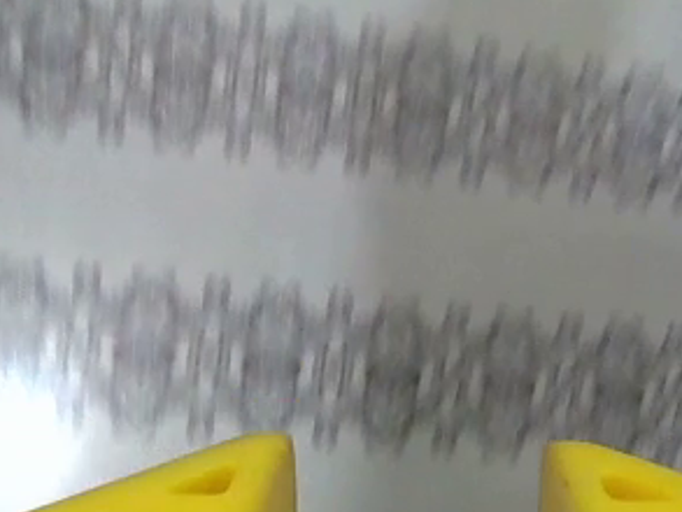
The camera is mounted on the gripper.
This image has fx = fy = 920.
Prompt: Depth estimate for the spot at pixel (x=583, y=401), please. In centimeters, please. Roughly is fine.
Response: 47cm

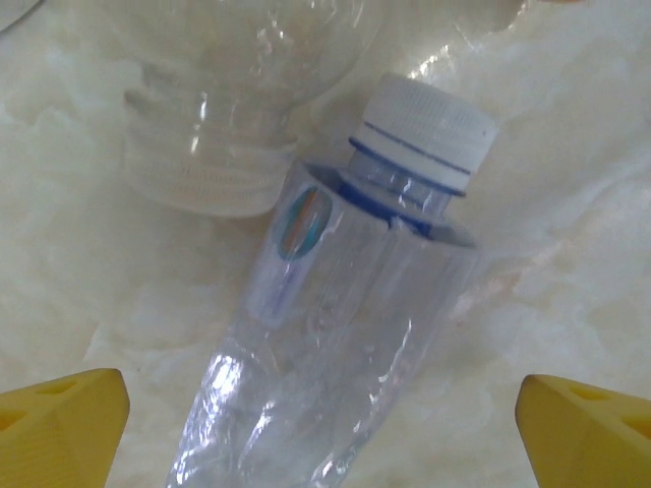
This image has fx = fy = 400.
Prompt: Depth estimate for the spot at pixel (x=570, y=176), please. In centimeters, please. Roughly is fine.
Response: 13cm

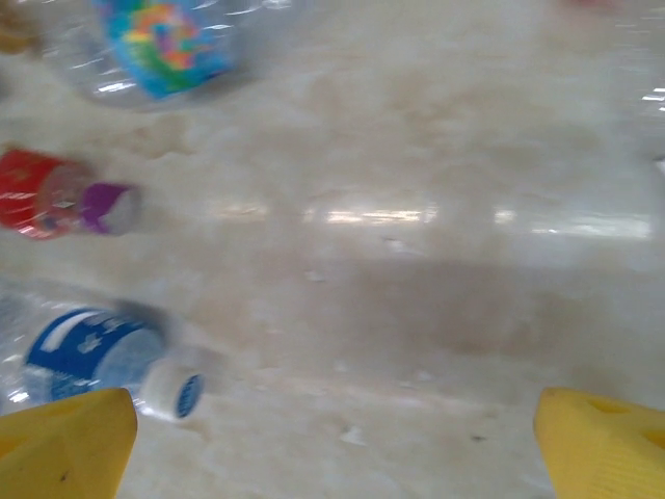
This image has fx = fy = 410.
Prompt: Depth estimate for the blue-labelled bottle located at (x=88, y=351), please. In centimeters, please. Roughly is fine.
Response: 22cm

